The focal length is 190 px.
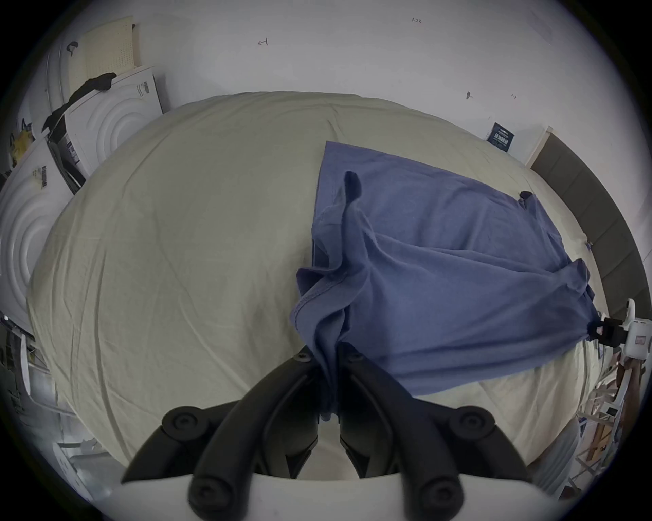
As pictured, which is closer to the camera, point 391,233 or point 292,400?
point 292,400

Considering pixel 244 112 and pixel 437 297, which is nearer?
pixel 437 297

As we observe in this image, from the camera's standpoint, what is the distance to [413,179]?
0.807 ft

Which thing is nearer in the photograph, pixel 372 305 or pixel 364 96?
pixel 372 305

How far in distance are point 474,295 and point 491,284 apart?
0.109 ft

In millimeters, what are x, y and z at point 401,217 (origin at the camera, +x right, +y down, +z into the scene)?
(86, -50, 206)

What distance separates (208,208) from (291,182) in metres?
0.106

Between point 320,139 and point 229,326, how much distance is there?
1.030 ft

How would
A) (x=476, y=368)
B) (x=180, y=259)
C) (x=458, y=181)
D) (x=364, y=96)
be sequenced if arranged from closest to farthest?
(x=476, y=368)
(x=180, y=259)
(x=458, y=181)
(x=364, y=96)

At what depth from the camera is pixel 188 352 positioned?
120 mm

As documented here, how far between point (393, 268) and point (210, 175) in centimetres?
26.9

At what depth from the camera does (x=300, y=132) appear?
30.6cm

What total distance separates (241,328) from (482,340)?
22.4cm

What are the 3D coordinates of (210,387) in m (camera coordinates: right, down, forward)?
(-0.088, 0.096, 0.110)

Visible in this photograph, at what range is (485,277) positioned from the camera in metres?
0.168

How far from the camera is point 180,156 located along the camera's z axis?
26.3cm

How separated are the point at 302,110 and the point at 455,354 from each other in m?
0.572

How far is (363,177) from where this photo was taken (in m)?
0.234

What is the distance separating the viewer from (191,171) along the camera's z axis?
236mm

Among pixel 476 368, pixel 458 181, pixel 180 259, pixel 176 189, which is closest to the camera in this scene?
pixel 476 368

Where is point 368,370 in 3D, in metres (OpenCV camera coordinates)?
(0.018, 0.047, 0.073)

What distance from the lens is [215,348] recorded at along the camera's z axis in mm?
126

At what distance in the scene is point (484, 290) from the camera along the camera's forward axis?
163 millimetres
